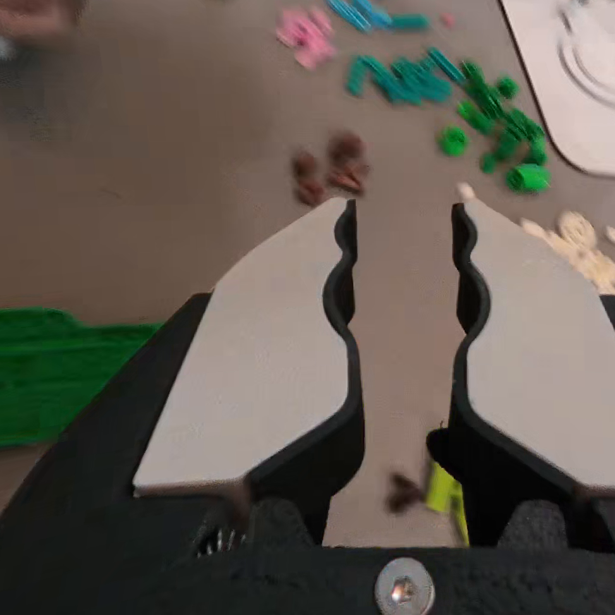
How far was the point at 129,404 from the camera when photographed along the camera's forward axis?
83 mm

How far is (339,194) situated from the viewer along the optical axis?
28.7 centimetres

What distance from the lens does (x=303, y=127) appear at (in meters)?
0.299

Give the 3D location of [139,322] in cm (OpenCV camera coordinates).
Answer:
(-6.9, 0.3, 24.3)

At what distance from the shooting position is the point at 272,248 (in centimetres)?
11.0

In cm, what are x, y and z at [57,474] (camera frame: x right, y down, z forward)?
(-3.0, 2.0, 7.6)

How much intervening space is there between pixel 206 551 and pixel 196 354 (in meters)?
0.031

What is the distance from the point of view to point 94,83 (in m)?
0.281

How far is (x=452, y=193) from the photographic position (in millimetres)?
305

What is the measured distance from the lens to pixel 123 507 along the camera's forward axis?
0.071 meters

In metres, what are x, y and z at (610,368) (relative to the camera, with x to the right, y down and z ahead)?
(0.047, 0.009, 0.073)

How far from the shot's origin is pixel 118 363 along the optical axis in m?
0.220

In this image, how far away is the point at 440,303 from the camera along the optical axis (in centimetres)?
27.5
